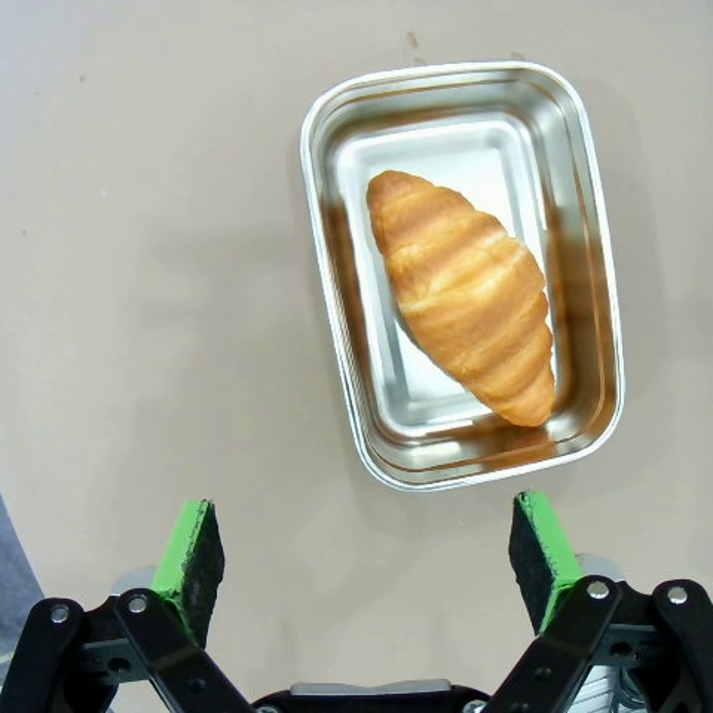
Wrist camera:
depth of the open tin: 24.5 centimetres
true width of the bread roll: 7.1 centimetres
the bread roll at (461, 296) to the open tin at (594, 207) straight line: 8.1 centimetres
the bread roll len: 13.4 centimetres
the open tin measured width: 14.0 centimetres
